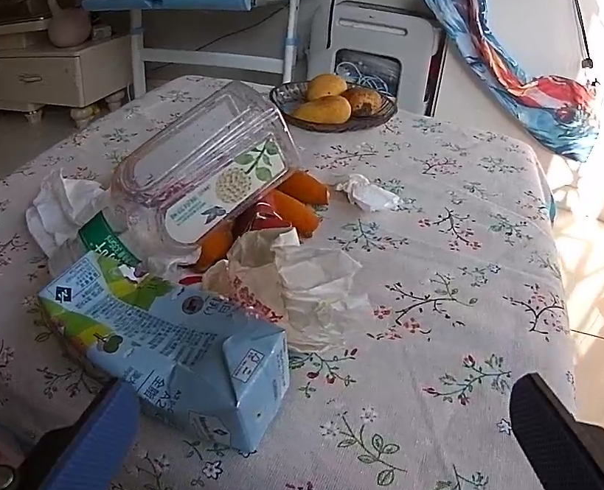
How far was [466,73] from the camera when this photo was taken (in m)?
1.124

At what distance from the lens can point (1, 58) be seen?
1.422 m

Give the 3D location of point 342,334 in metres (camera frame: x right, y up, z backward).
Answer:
(0.022, -0.050, -0.248)

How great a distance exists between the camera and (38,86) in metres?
1.435

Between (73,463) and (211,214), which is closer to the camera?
(73,463)

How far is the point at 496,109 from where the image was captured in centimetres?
114.0

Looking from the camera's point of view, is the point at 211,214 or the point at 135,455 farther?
the point at 211,214

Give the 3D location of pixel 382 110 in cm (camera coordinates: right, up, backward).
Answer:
(9.4, 16.0, -51.7)

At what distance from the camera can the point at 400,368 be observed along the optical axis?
0.756 ft

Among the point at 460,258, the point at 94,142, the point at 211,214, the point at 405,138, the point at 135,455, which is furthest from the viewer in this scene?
the point at 405,138

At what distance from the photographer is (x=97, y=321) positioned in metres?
0.197

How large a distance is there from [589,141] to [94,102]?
5.390 ft

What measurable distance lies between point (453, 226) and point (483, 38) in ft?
2.967

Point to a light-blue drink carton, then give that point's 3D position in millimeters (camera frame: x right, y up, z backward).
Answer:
(176, 344), at (-55, -43, -191)

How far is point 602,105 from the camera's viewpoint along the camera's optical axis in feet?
3.344

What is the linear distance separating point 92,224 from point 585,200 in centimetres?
138.4

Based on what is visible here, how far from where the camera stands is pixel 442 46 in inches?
44.66

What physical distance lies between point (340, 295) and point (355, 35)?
3.856 ft
